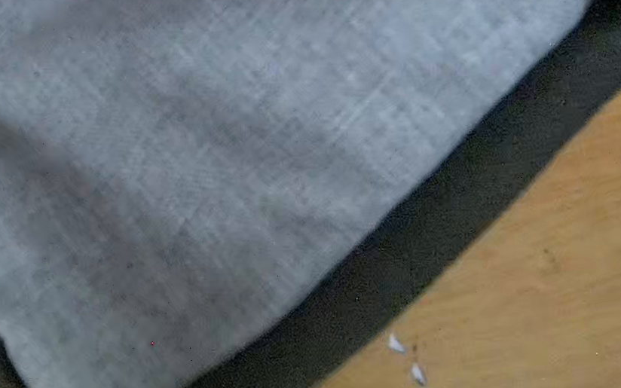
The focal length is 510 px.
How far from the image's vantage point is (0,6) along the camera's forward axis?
0.305ft

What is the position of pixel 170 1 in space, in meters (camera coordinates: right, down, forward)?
(-0.026, -0.034, 0.091)

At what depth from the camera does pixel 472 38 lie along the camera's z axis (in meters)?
0.098

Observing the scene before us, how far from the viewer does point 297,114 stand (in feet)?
0.297

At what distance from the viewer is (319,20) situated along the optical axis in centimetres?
9.1

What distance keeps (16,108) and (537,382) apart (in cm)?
12.7

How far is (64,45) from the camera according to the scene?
90mm

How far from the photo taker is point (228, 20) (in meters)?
0.089

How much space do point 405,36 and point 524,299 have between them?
72mm

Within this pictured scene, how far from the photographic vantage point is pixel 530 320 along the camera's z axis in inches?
5.43

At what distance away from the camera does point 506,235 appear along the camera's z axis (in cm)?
14.0

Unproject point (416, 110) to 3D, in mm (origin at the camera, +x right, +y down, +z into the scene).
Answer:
(17, -14, 97)

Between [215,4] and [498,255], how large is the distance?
0.088m

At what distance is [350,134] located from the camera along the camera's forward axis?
93 millimetres

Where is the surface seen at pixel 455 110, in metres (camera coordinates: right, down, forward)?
(0.024, -0.014, 0.101)
